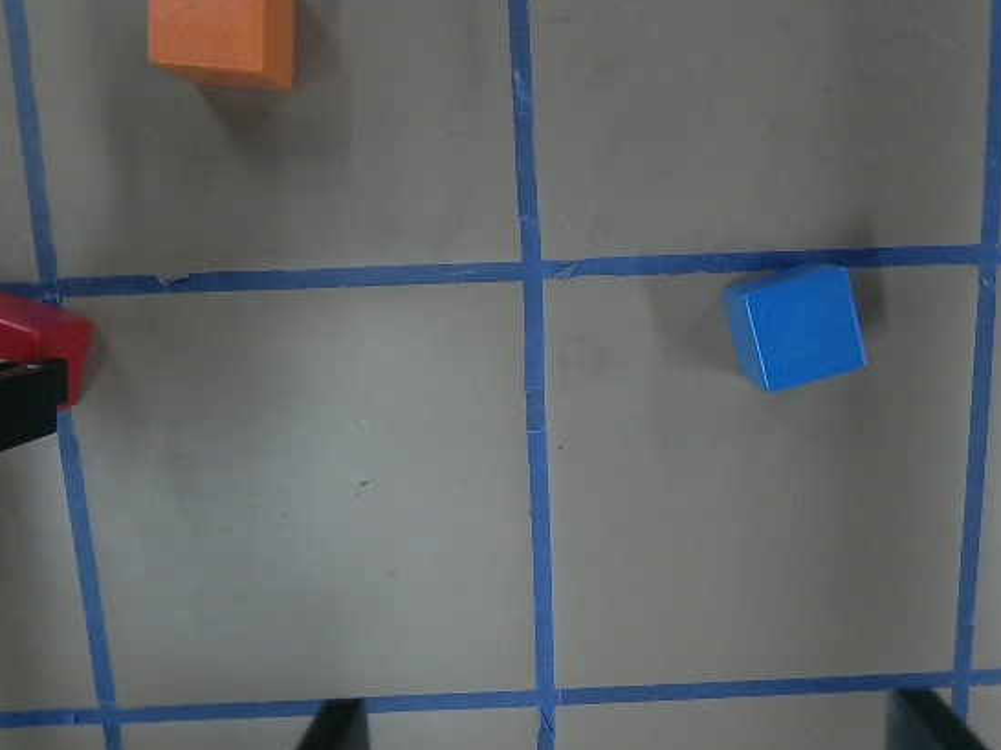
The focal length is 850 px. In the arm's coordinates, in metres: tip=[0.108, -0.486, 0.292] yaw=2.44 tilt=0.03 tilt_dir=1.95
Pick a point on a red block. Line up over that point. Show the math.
Red block: at (15, 330)
Where the gripper would land: (569, 445)
Offset right in the picture ≈ -0.255 m
Offset up in the picture ≈ 0.069 m
Picture right, in the arm's axes = (cos(yaw), sin(yaw)) = (cos(2.44), sin(2.44)) = (-0.764, 0.645)
Picture up, in the arm's axes = (-sin(yaw), cos(yaw)) = (-0.645, -0.764)
Move = offset right * picture right + offset up * picture up = -0.255 * (-0.764, 0.645) + 0.069 * (-0.645, -0.764) = (0.150, -0.217) m
Goal = tip + move = (0.108, -0.486) + (0.150, -0.217) = (0.258, -0.703) m
Distance to move = sqrt(0.150^2 + (-0.217)^2) = 0.264 m
Already lined up (within 0.02 m)? 0.264 >= 0.02, so no
